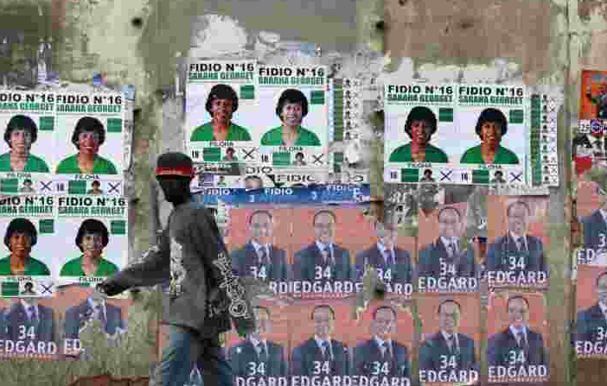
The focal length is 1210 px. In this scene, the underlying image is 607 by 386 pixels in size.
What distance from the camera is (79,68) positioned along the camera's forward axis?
866 centimetres

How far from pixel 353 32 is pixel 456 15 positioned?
0.79 m

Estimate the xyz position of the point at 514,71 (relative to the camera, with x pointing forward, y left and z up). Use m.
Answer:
(8.93, -1.56, 0.90)

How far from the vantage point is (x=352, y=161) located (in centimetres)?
875

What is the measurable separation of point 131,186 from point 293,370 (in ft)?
5.73

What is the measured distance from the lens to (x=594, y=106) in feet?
29.4

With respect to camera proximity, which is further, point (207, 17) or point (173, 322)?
point (207, 17)

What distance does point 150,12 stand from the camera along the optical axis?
870cm

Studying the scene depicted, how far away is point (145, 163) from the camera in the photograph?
8683 millimetres

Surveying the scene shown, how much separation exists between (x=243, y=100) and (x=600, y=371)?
3299 millimetres

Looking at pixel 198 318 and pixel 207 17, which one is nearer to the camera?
pixel 198 318

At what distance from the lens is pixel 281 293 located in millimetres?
8688

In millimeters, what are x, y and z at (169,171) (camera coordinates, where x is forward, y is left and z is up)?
(6815, 752, 121)

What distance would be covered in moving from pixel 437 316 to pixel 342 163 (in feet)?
4.30

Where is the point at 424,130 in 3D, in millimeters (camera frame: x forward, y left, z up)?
(8829, -880, 454)

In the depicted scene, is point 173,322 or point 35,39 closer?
point 173,322

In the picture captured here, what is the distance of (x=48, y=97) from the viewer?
864 cm

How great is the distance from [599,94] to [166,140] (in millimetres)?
3212

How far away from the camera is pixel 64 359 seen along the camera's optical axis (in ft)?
28.0

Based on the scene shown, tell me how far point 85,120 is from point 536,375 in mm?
3749

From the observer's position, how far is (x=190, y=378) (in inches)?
338
